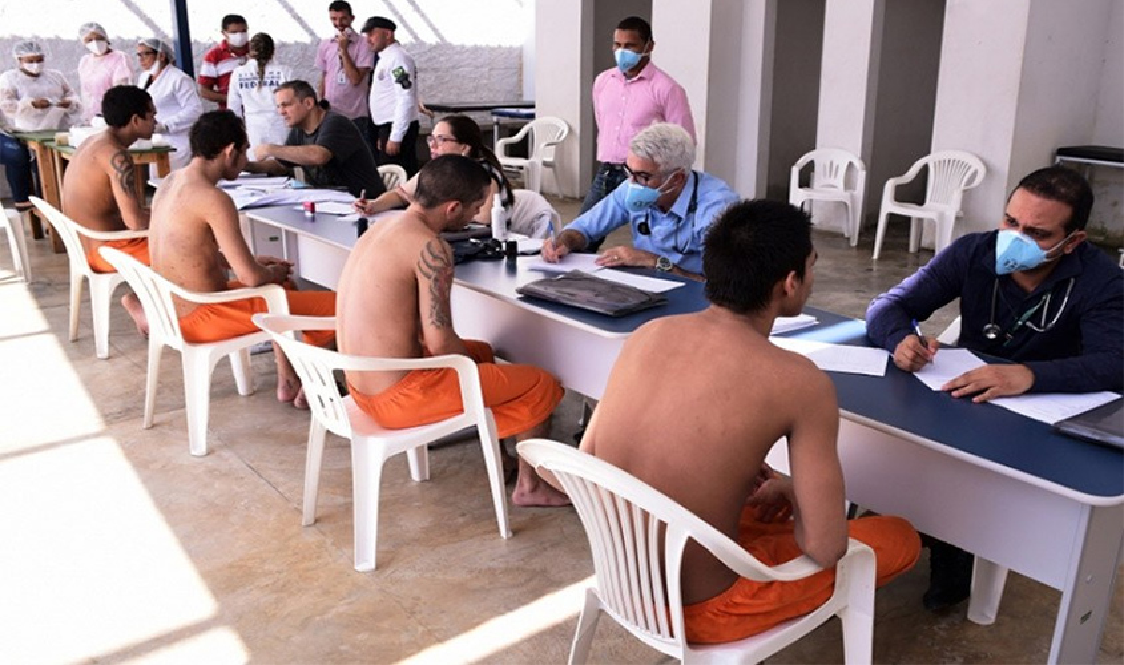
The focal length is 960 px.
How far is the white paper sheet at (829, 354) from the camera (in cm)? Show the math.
Endpoints: (774, 345), (888, 359)
Physical size ≈ 29.2 cm
Size in pixels = √((888 − 774)² + (359 − 345)²) = 115 px
Distance from the camera = focal length × physical size ÷ size in pixels = 960 × 29.2 ÷ 115 = 243.8 cm
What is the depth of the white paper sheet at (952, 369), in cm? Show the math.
Endpoints: (913, 375), (986, 364)
Physical size ≈ 18.1 cm
Size in pixels = √((986 − 913)² + (375 − 364)²) = 74 px
Distance from the camera = focal length × physical size ÷ size in pixels = 960 × 18.1 ÷ 74 = 234.8 cm
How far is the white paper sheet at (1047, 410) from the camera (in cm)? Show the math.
Endpoints: (989, 401), (1121, 396)
Physical size ≈ 29.1 cm
Size in pixels = √((1121 − 989)² + (401 − 396)²) = 132 px
Distance from the camera = focal length × physical size ÷ size in pixels = 960 × 29.1 ÷ 132 = 211.6 cm
